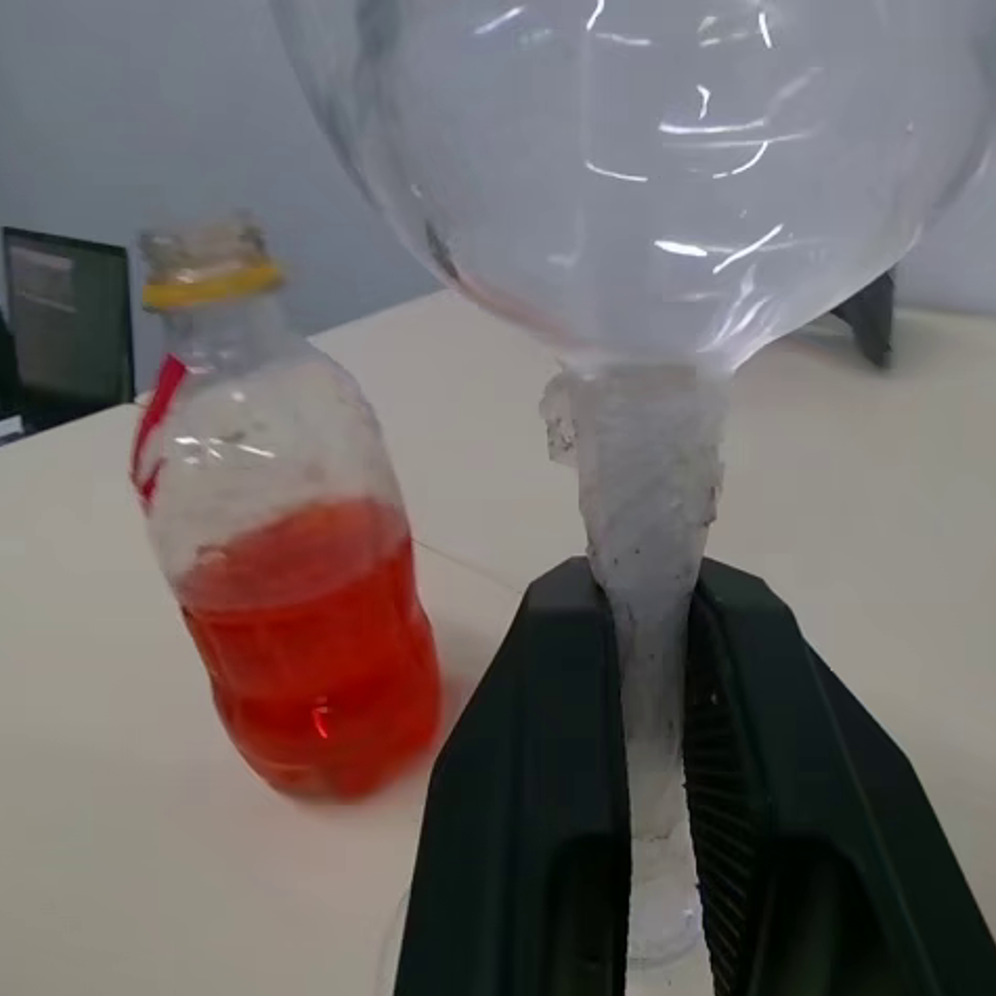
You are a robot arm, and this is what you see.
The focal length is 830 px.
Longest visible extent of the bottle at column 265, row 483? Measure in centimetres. close to 15.8 cm
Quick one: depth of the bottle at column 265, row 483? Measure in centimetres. Looks like 19.4 cm.
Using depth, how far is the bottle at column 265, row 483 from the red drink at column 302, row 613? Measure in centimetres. My estimate is 3.5 cm.
